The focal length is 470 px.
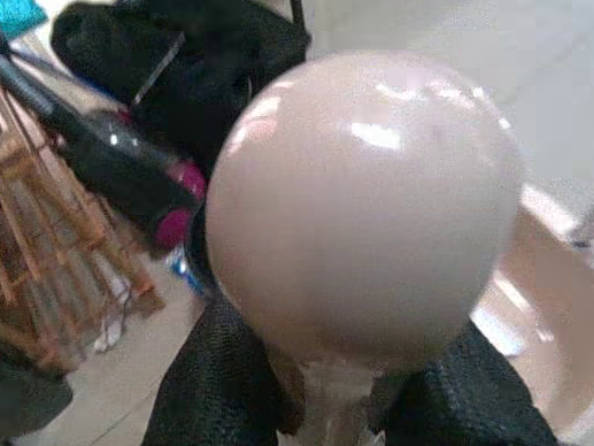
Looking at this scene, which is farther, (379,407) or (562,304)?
(562,304)

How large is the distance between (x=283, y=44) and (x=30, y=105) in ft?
1.534

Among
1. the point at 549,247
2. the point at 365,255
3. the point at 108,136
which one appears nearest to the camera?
the point at 365,255

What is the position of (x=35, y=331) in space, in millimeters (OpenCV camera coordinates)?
(-453, 188, 791)

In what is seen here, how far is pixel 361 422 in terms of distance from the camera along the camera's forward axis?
0.067 metres

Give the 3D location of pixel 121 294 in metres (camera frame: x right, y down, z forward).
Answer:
(-0.338, 0.139, 0.890)

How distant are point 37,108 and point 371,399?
0.808 metres

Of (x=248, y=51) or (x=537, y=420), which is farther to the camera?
(x=248, y=51)

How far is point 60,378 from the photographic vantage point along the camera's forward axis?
813 mm

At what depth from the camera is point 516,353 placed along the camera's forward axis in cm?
42.7

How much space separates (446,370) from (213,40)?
34.95 inches

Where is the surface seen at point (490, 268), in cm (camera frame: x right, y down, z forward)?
(2.5, 0.6, 6.2)

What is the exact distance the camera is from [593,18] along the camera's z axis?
110.9 cm

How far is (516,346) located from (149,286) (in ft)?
2.098

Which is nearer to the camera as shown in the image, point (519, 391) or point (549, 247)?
point (519, 391)

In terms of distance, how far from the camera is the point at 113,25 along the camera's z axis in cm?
83.4

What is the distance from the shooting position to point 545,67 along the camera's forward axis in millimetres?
1049

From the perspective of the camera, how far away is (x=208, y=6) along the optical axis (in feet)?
3.332

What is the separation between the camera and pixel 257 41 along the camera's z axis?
3.000 ft

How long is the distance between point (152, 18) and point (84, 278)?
51.7 cm

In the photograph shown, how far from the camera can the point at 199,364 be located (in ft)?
0.204

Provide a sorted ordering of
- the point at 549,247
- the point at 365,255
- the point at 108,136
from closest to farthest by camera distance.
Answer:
the point at 365,255 → the point at 549,247 → the point at 108,136
